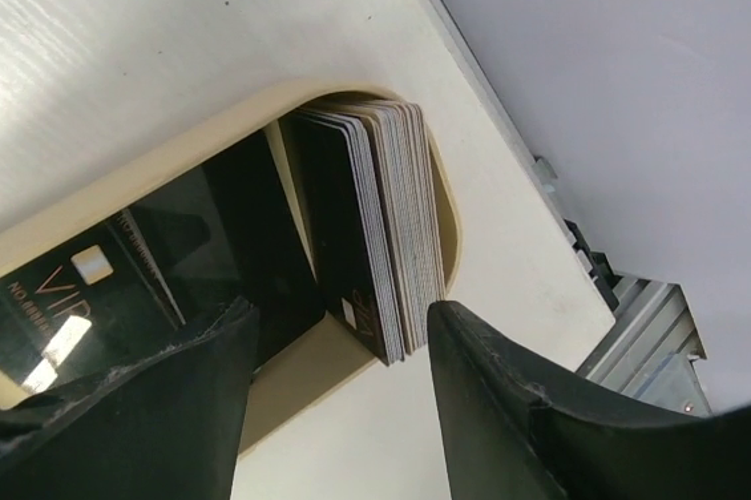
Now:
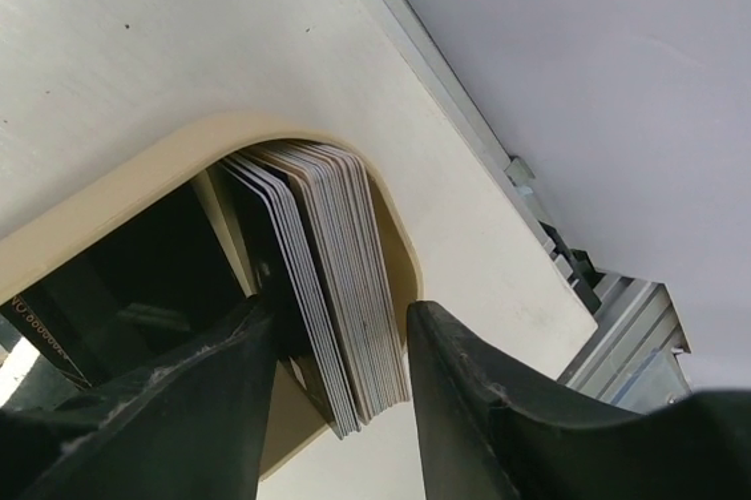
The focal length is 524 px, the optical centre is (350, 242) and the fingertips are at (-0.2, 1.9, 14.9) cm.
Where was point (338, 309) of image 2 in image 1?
[395, 239]
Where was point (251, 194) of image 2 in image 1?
[328, 131]
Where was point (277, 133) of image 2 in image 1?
[348, 86]
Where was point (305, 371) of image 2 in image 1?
[356, 304]
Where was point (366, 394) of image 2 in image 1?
[412, 324]
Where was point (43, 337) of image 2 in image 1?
[141, 256]
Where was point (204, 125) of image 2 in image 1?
[283, 86]
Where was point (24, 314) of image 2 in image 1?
[129, 233]
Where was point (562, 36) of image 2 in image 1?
[585, 36]
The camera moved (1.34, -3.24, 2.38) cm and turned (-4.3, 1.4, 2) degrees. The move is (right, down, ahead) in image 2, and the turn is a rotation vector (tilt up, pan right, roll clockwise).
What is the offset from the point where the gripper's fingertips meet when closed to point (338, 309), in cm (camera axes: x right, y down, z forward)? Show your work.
In image 1: (395, 239)
Lens distortion: small
Without the rotation = (395, 239) rotated by (4.3, -1.4, -2) degrees = (381, 198)
Disparity in y = 198 - 309 = -111 px
Pixels from centre = 198 - 242 = -44 px
Depth = (focal length · move down - pixels from centre · move ahead) / disparity = (524 · (-3.24) - (-44) · 2.38) / (-111) = (-1697.76 - (-104.72)) / (-111) = -1593.04 / (-111) = 14.4 cm
Right of the camera = (x - centre x) · depth / focal length = (338 - 350) · 14.4 / 524 = -0.3 cm
Down from the camera = (y - centre y) · depth / focal length = (309 - 242) · 14.4 / 524 = 1.8 cm
From the fingertips = (right, down, depth) - fingertips = (-0.3, 1.8, 14.4) - (-0.2, 1.9, 14.9) = (-0.1, -0.1, -0.5) cm
Between the fingers? yes
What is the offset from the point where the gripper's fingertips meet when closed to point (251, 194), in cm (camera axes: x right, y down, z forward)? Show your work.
In image 1: (328, 131)
Lens distortion: small
Without the rotation = (328, 131) rotated by (4.3, -1.4, -2) degrees = (310, 90)
Disparity in y = 90 - 194 = -104 px
Pixels from centre = 90 - 242 = -152 px
Depth = (focal length · move down - pixels from centre · move ahead) / disparity = (524 · (-3.24) - (-152) · 2.38) / (-104) = (-1697.76 - (-361.76)) / (-104) = -1336 / (-104) = 12.8 cm
Right of the camera = (x - centre x) · depth / focal length = (251 - 350) · 12.8 / 524 = -2.4 cm
Down from the camera = (y - centre y) · depth / focal length = (194 - 242) · 12.8 / 524 = -1.2 cm
From the fingertips = (right, down, depth) - fingertips = (-2.4, -1.2, 12.8) - (-0.2, 1.9, 14.9) = (-2.2, -3.1, -2.1) cm
Between the fingers? no
